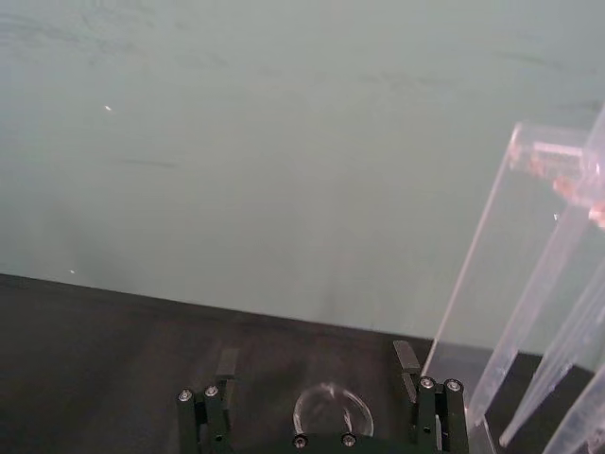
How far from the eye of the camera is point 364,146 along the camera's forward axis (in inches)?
23.01

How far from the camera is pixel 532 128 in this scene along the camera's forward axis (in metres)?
0.53

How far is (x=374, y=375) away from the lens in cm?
24.0

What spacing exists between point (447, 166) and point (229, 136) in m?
0.35

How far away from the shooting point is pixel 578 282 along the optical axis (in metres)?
0.65

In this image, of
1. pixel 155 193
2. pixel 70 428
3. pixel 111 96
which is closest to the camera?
pixel 70 428

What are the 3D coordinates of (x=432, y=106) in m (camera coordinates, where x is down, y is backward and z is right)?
(-0.177, -0.539, 0.191)

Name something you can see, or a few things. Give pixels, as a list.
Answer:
- small glass beaker (328,411)

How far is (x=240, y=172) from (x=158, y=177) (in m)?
0.15

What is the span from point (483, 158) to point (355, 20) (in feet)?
0.91

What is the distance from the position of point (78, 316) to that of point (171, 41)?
432 millimetres

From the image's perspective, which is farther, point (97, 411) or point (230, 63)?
point (230, 63)

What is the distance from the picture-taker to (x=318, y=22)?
0.51 m

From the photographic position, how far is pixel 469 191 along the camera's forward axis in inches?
23.45

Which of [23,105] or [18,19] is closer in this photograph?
[18,19]

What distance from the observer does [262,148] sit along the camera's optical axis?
0.61 meters

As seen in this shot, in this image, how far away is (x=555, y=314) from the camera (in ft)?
2.26

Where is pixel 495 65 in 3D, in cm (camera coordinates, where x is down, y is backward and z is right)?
(-22.0, -50.1, 26.4)
